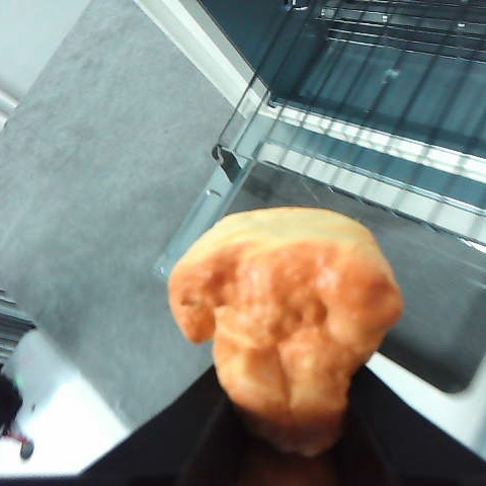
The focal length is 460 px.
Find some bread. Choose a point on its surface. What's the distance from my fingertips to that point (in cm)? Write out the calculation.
Where the fingertips would meet: at (289, 351), depth ≈ 12.3 cm
Bread: at (292, 289), depth ≈ 8.1 cm
Forward = object depth − fingertip depth = 8.1 − 12.3 = -4.2 cm
Right of the fingertips ≈ 0.0 cm
Down from the fingertips ≈ -2.1 cm
Total distance = √(forward² + right² + down²) = √((-4.2)² + 0.0² + (-2.1)²) = 4.7 cm
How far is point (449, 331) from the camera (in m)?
0.300
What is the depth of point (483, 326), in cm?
29.1
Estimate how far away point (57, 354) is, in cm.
46.6
